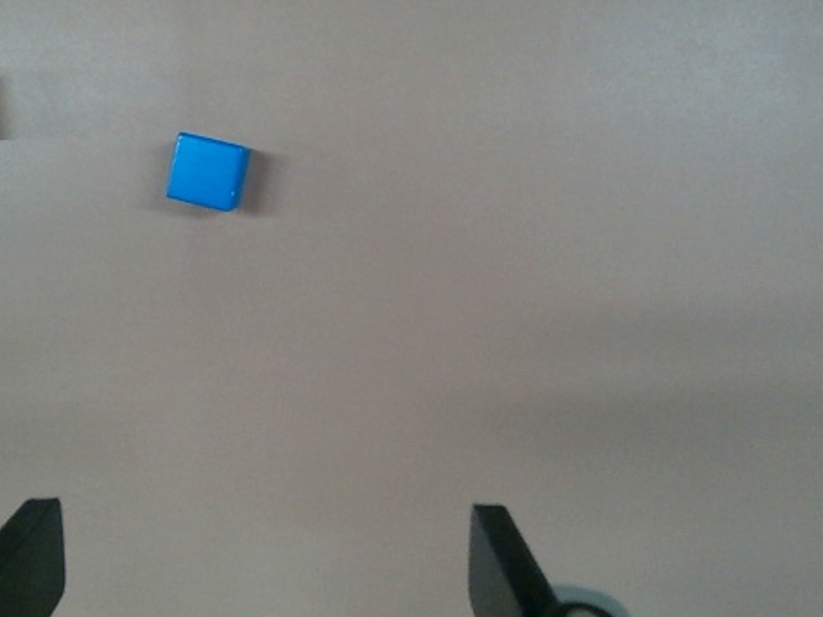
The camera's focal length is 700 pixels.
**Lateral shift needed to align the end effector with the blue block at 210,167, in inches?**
2.6 in left, more or less.

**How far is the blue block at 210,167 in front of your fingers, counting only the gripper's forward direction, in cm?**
36.2 cm ahead.

